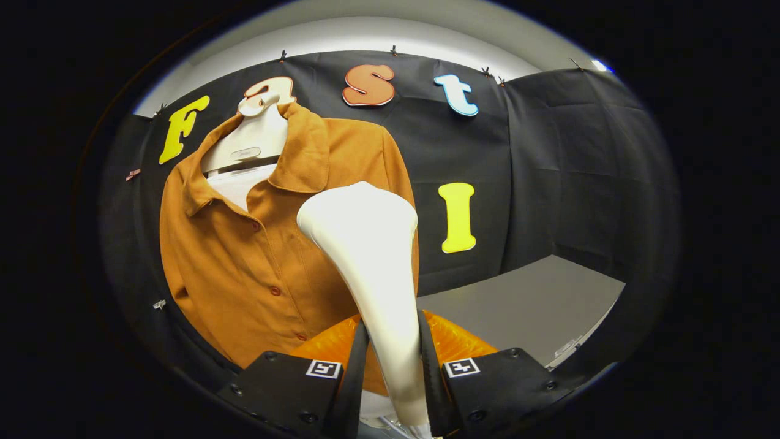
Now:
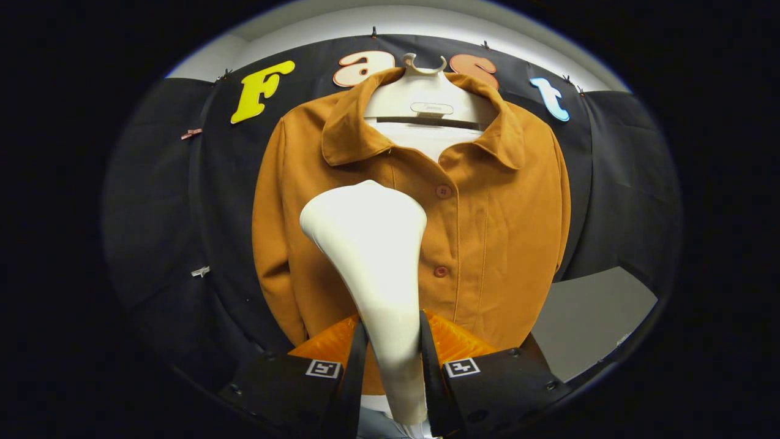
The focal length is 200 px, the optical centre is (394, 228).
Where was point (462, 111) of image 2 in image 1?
[277, 145]
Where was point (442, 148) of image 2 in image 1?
[248, 189]
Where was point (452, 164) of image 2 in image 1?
[257, 201]
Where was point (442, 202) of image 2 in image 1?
[255, 234]
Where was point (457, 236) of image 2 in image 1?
[275, 262]
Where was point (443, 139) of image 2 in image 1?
[251, 180]
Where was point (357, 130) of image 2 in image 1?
[189, 190]
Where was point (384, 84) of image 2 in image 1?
[224, 136]
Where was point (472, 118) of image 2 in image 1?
[284, 150]
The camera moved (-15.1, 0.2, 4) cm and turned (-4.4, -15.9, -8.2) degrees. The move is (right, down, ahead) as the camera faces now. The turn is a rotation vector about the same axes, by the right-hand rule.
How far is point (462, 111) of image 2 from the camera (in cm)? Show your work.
Same point in image 1: (277, 145)
Lens distortion: too large to triangulate
Depth ≈ 18.5 cm
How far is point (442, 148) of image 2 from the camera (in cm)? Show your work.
Same point in image 1: (248, 189)
Lens distortion: too large to triangulate
Depth ≈ 18.0 cm
